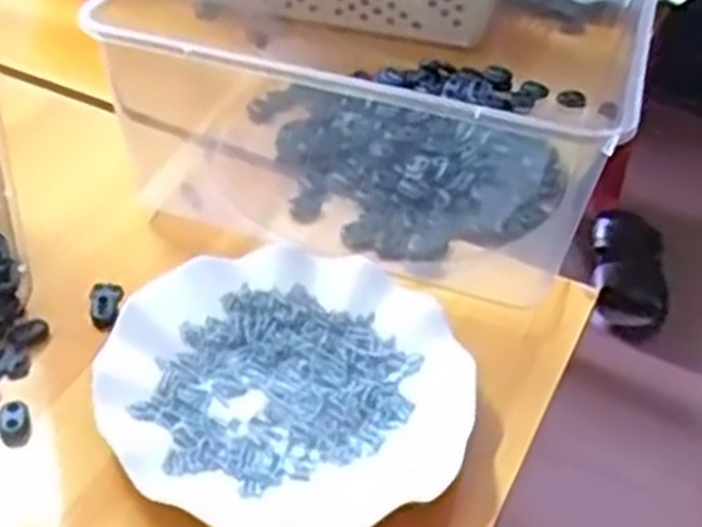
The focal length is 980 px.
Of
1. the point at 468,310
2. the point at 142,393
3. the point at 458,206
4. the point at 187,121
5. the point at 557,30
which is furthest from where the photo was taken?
the point at 557,30

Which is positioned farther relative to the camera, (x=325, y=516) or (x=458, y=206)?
(x=458, y=206)

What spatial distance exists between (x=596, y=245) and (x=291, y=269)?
0.904m

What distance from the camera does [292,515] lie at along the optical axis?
0.443 m

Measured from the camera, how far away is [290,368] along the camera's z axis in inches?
20.57

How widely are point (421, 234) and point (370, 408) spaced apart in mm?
150

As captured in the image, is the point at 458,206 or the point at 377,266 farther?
the point at 458,206

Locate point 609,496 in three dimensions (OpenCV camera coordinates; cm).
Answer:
(28.4, 25.4, 113.0)

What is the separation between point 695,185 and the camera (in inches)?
60.74

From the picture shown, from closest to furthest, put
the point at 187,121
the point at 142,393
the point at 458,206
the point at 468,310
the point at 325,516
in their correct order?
1. the point at 325,516
2. the point at 142,393
3. the point at 468,310
4. the point at 458,206
5. the point at 187,121

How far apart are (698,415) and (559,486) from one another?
0.806 ft

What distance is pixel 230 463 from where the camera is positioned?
1.550 ft

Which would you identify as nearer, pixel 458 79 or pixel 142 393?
pixel 142 393

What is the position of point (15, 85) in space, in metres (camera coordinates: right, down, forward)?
(-0.259, -0.136, 0.739)

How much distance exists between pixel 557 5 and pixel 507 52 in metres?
0.063

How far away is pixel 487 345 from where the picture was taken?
0.555 m

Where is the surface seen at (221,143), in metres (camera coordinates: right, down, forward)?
(-0.093, -0.085, 0.693)

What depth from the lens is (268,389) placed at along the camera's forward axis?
51.3cm

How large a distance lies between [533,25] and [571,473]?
1.701 ft

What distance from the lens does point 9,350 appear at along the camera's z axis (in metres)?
0.519

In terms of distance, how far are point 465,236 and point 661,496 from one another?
645 mm

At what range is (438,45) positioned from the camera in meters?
0.840

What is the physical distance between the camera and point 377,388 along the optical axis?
0.512 metres
